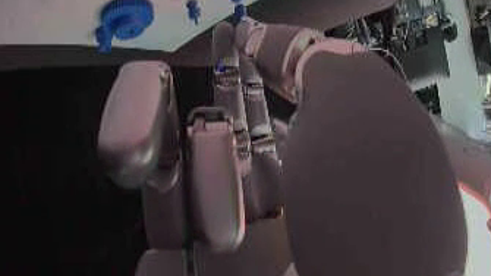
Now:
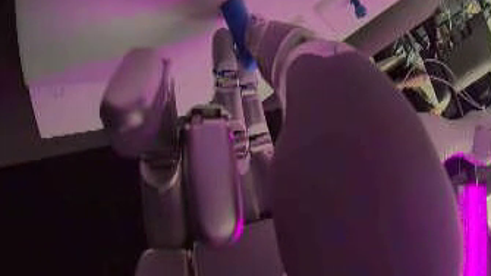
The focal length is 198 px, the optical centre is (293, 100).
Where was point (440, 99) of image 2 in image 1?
hidden
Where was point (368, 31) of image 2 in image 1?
out of view
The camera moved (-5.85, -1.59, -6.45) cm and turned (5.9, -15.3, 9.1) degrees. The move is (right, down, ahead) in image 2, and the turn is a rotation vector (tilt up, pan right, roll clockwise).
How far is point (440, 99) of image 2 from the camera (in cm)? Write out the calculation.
Match in image 1: hidden, so can't triangulate
Depth by eye ≈ 132.0 cm
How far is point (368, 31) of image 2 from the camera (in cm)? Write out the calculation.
Match in image 1: out of view, so can't triangulate
Depth by eye ≈ 39.8 cm
